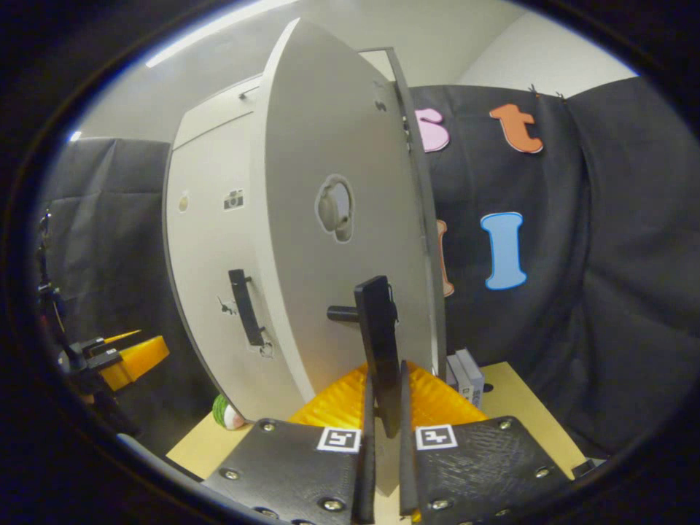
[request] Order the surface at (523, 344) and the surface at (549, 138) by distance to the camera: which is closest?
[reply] the surface at (549, 138)
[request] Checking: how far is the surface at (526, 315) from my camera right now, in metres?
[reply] 0.293 m
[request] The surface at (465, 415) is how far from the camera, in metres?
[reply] 0.067 m
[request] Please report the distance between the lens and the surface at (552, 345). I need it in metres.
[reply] 0.282 m
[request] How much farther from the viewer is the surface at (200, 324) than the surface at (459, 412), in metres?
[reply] 0.112 m
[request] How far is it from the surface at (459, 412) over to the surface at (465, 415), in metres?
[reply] 0.004 m
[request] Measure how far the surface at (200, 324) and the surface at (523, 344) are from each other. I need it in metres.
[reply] 0.472 m
